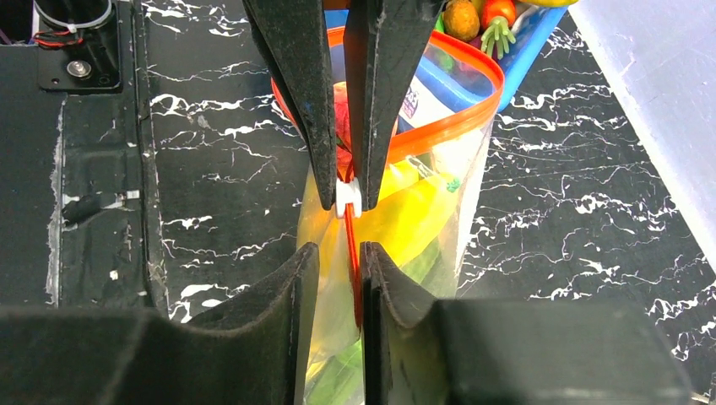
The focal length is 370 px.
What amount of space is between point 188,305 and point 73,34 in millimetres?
303

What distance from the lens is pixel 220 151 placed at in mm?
376

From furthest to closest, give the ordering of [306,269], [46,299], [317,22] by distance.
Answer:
[46,299]
[306,269]
[317,22]

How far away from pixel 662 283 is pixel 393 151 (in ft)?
1.744

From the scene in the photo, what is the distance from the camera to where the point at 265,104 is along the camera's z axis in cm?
41.2

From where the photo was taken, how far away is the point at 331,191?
0.441ft

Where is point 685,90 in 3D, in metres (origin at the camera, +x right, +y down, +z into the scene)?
(0.495, -0.175, 0.549)

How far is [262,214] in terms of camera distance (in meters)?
0.364

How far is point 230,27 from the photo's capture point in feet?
1.436

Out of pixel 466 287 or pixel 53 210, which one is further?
pixel 466 287

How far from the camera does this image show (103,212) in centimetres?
32.5

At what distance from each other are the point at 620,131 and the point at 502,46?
0.295m

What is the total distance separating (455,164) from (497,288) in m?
0.297

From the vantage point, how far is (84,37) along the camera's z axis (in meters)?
0.373

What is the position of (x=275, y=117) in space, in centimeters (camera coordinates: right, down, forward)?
(-9.2, -9.9, 40.9)

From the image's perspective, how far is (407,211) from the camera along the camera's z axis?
0.156 m

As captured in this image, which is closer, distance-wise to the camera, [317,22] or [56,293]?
[317,22]
